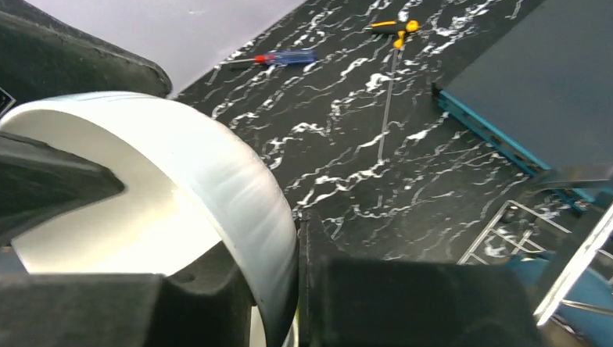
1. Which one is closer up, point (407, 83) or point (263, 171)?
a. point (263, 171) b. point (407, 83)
a.
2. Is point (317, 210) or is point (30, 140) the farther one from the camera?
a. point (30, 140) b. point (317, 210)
b.
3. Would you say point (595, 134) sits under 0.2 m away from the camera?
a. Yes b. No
b.
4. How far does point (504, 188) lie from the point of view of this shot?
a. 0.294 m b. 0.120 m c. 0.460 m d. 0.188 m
c.
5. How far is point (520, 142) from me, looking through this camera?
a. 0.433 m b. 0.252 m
a.
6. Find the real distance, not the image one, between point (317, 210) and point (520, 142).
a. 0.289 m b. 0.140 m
a.
